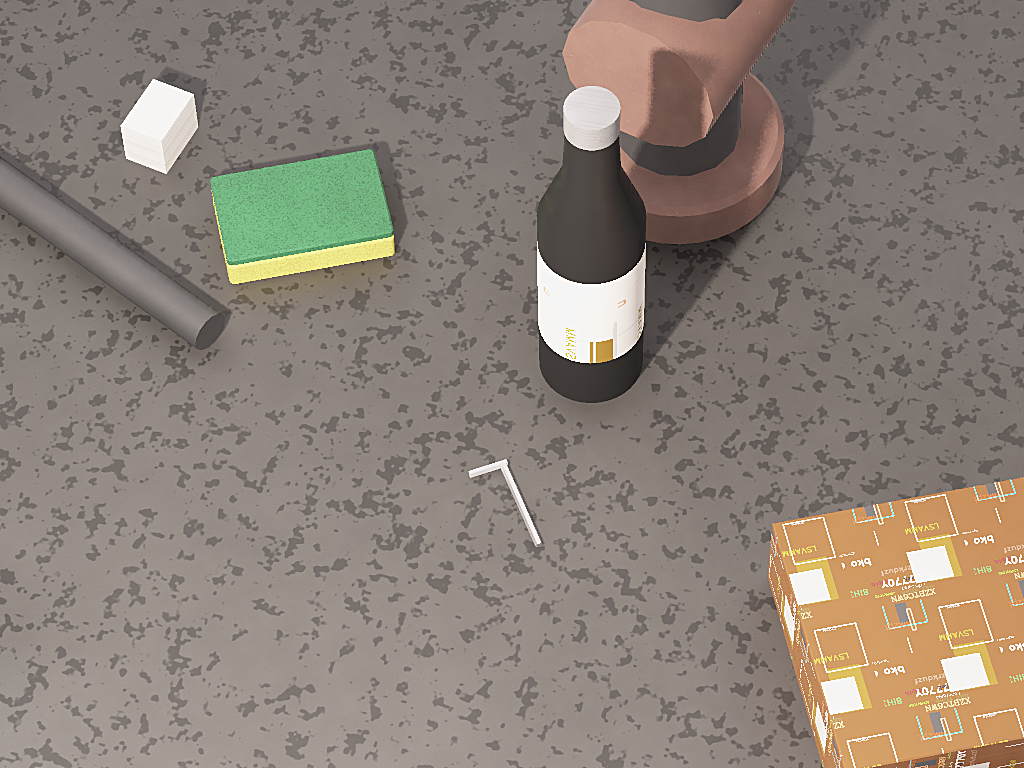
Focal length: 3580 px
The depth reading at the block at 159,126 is 7.0 ft.
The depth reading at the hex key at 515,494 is 6.6 ft.
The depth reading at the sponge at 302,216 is 6.9 ft.
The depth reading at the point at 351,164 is 7.0 ft.
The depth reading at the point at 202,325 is 6.8 ft.
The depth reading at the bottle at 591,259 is 6.4 ft.
